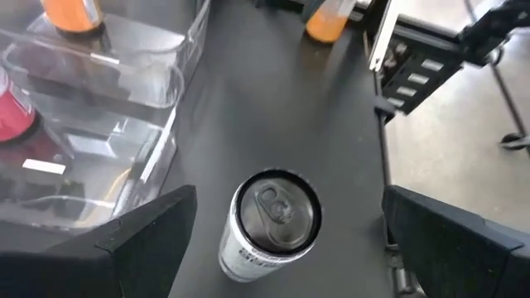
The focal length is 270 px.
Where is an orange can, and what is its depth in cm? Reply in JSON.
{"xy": [74, 15], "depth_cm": 35.8}
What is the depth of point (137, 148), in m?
0.330
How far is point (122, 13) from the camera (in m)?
0.438
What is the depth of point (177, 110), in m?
0.370
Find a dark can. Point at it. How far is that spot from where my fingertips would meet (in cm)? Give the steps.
Where the fingertips would meet: pixel (292, 198), depth ≈ 11.0 cm
Dark can: pixel (275, 214), depth ≈ 16.3 cm
Ahead = object depth − fingertip depth = 16.3 − 11.0 = 5.3 cm
Right of the fingertips ≈ -0.5 cm
Down from the fingertips ≈ 2.0 cm
Distance = √(ahead² + right² + down²) = √(5.3² + (-0.5)² + 2.0²) = 5.7 cm
